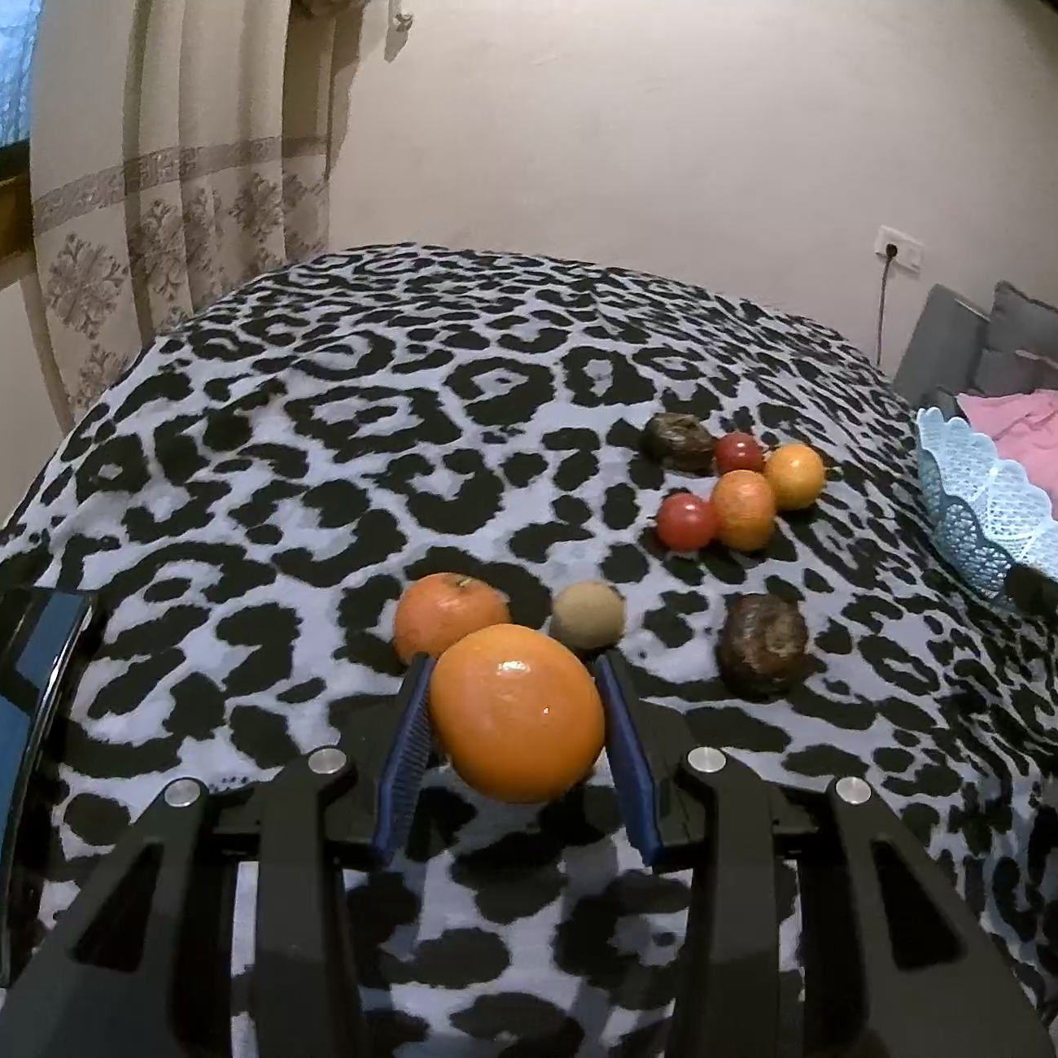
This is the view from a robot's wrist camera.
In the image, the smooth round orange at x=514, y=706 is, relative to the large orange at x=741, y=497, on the left.
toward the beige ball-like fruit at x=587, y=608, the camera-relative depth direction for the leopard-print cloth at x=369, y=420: closer
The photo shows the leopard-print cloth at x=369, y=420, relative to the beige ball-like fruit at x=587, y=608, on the left.
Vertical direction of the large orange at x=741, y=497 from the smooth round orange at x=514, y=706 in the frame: up
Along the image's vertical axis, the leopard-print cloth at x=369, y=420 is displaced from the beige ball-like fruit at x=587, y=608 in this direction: up.
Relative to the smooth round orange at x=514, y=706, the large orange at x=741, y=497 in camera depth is farther.
